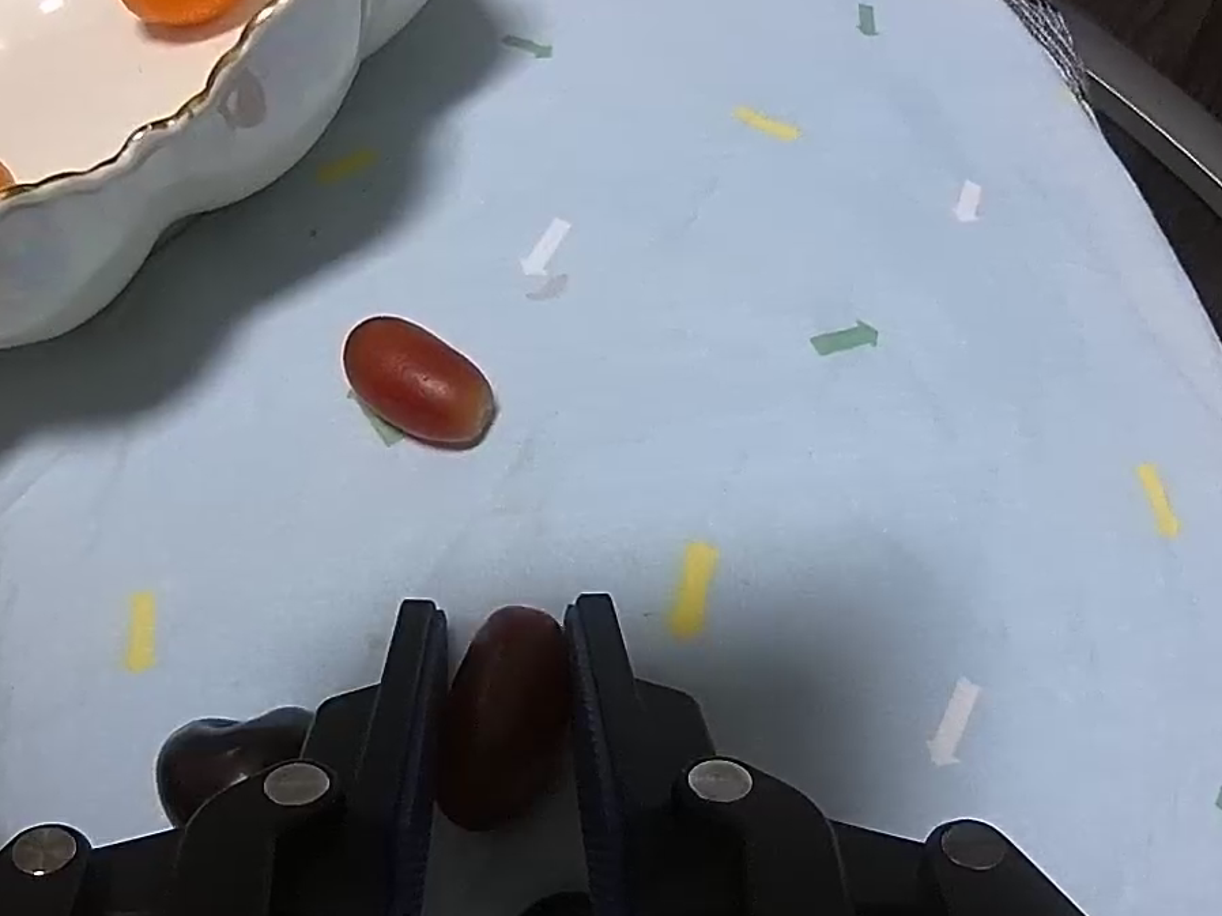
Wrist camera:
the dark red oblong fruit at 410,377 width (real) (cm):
1.7
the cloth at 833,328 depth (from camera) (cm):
15.1
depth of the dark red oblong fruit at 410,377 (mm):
144
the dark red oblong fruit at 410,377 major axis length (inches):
1.2
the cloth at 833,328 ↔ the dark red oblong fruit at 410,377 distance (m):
0.080
